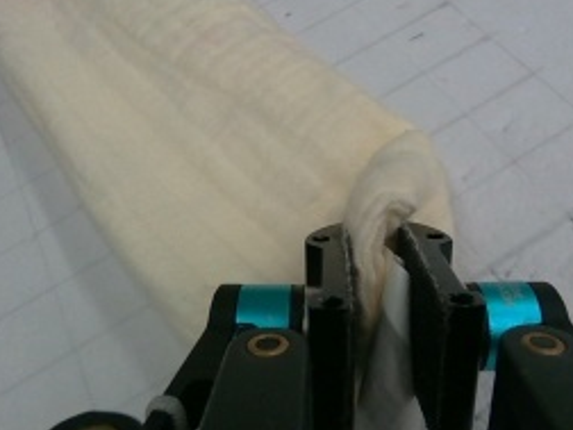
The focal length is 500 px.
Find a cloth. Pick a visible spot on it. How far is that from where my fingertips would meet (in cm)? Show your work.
Where the fingertips would meet: at (361, 276), depth ~ 11.2 cm
Cloth: at (228, 151), depth ~ 13.5 cm
Forward = object depth - fingertip depth = 13.5 - 11.2 = 2.3 cm
Right of the fingertips ~ -3.4 cm
Down from the fingertips ~ -3.3 cm
Total distance = sqrt(forward**2 + right**2 + down**2) = sqrt(2.3**2 + (-3.4)**2 + (-3.3)**2) = 5.3 cm
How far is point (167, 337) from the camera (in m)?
0.117
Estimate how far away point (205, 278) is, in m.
0.111
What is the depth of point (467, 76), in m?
0.141
